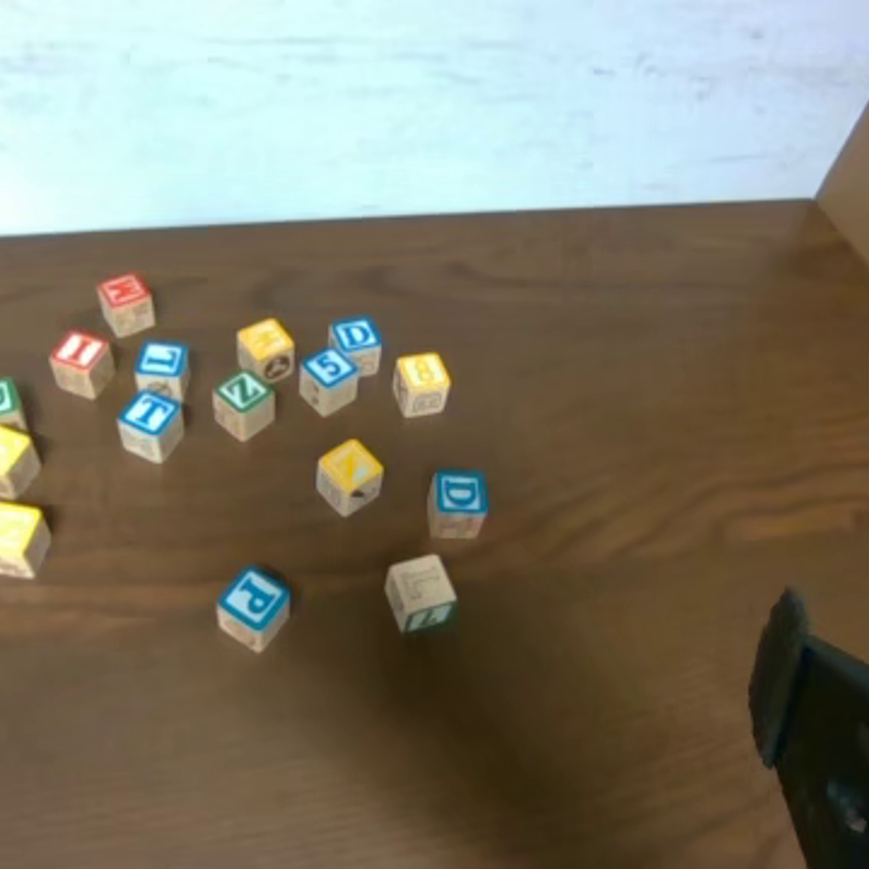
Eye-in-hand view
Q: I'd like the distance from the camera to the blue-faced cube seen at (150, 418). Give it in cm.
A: Approximately 49.2 cm.
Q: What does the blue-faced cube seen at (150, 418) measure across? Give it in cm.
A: Approximately 4.1 cm.
